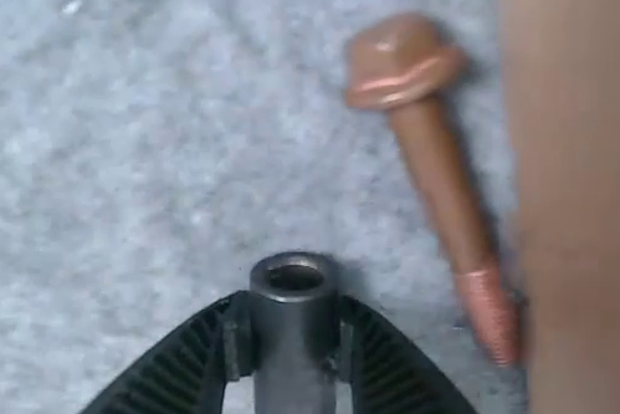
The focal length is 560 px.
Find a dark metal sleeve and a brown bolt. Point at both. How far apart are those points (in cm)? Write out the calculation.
Dark metal sleeve: pixel (293, 284), depth ≈ 11.5 cm
Brown bolt: pixel (398, 60), depth ≈ 8.5 cm
Offset in the image plane ≈ 4.1 cm
Depth offset = 11.5 − 8.5 = 3.0 cm
Straight-line distance = √(offset in the image plane² + depth offset²) = √(4.1² + 3.0²) = 5.1 cm
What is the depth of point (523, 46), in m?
0.09
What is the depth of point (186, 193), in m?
0.11
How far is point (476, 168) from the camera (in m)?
0.11
